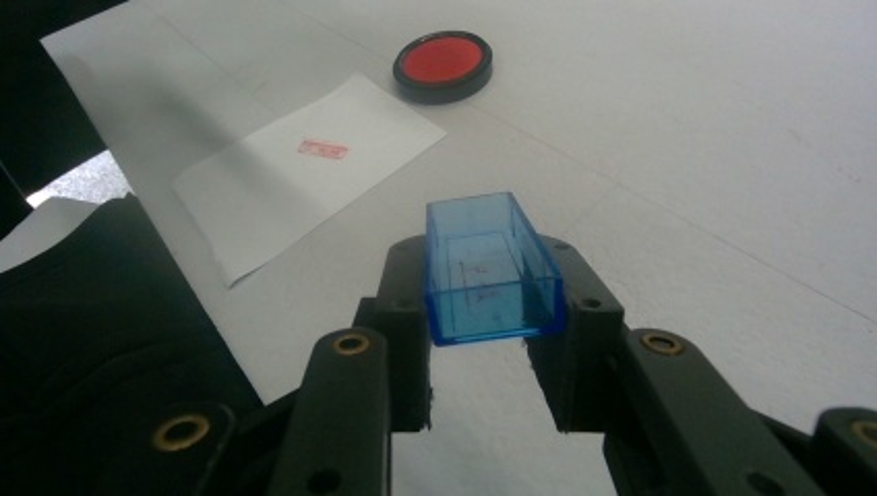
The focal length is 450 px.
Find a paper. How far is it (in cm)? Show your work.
Location: (265, 191)
Endpoints: (204, 230), (400, 104)
Apparent span = √((400 - 204)² + (230 - 104)²) = 233 px
Real span ≈ 14.8 cm
Distance = focal length × real span / apparent span = 450 × 14.8 / 233 = 28.6 cm
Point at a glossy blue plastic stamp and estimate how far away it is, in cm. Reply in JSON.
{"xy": [482, 306], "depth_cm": 7.9}
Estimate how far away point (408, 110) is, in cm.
29.9
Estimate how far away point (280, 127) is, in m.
0.312
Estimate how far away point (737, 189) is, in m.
0.221
